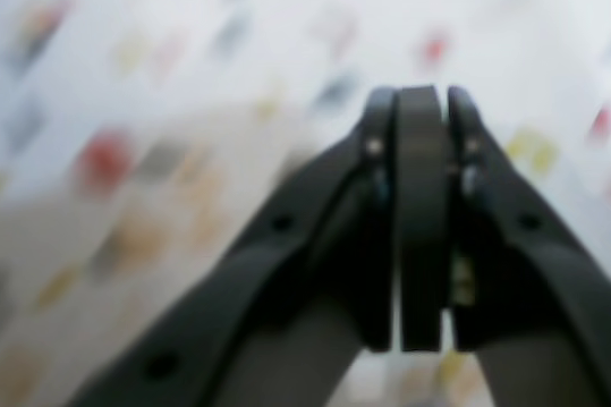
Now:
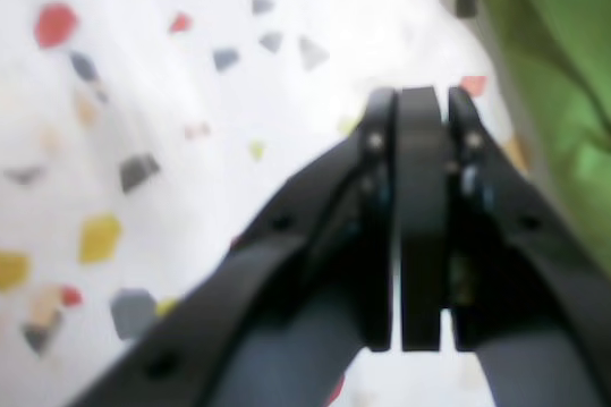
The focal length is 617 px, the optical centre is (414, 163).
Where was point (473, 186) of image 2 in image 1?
on the gripper
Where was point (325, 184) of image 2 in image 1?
on the gripper
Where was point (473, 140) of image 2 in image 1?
on the gripper
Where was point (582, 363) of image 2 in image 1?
on the gripper
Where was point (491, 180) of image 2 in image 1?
on the gripper
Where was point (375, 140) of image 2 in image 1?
on the gripper
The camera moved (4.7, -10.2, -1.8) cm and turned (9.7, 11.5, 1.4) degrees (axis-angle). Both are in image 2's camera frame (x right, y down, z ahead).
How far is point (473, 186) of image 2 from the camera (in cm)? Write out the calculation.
Same point in image 1: it moves with the camera, so can't triangulate
Depth by eye ≈ 9.8 cm
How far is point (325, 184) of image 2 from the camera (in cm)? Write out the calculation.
Same point in image 1: it moves with the camera, so can't triangulate
Depth by eye ≈ 9.5 cm
